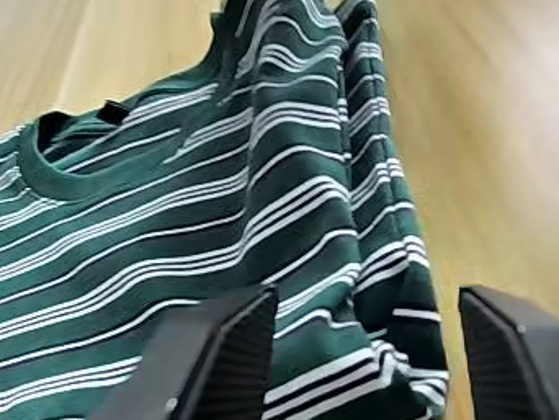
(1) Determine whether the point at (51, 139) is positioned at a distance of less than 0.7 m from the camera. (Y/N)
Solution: Y.
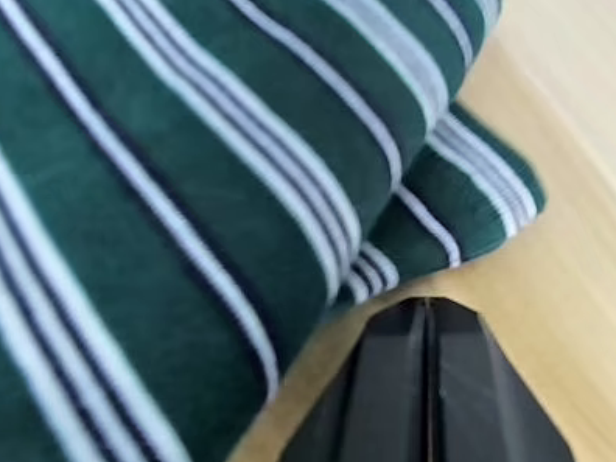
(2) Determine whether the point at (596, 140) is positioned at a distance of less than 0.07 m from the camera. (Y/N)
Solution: N.
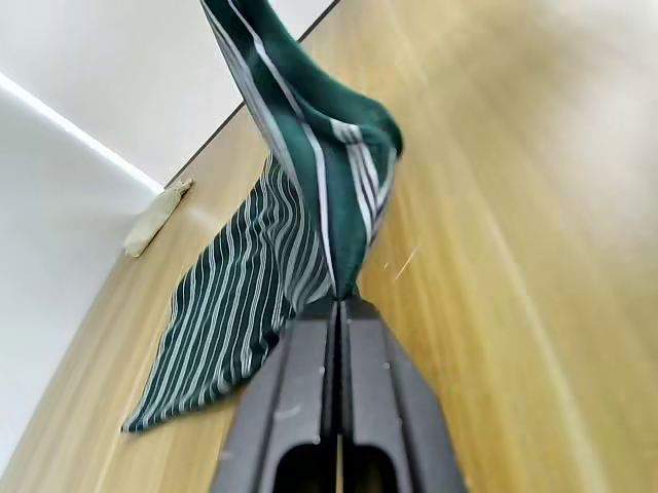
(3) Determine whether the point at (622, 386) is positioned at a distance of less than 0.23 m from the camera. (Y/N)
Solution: Y.
